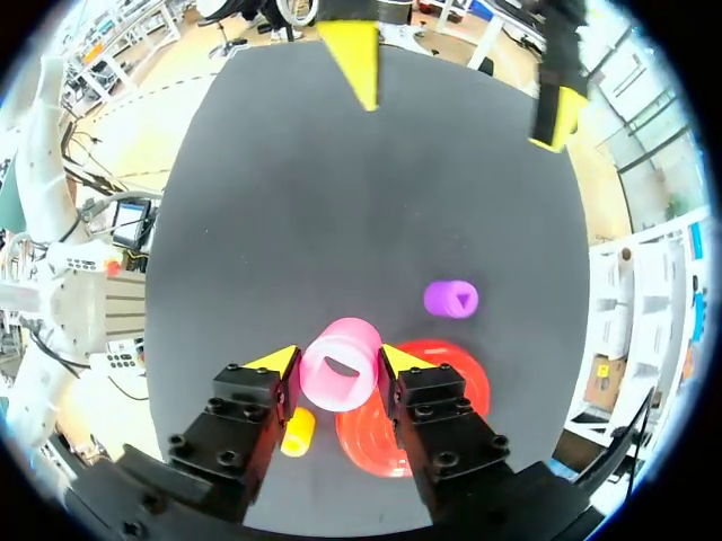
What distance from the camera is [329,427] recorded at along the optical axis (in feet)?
0.688

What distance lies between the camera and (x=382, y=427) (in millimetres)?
190

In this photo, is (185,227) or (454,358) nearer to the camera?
(454,358)

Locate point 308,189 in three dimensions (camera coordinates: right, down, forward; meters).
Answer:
(-0.041, -0.078, 0.244)

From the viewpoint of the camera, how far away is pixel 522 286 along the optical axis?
9.32 inches

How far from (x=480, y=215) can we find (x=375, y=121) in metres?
0.173

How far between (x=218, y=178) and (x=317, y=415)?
11.45 inches

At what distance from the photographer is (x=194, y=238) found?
23.3 centimetres

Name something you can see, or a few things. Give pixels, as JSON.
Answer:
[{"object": "pink cylinder", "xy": [341, 365]}]

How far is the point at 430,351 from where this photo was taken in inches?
8.16

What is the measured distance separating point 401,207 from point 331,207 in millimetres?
74

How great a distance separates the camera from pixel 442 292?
7.73 inches

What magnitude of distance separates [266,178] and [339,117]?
11.9 cm

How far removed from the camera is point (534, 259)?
9.53 inches

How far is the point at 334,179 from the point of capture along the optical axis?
9.71 inches

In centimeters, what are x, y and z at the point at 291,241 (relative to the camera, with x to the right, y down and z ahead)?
(-5.6, -2.2, 23.6)

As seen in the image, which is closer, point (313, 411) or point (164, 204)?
point (313, 411)
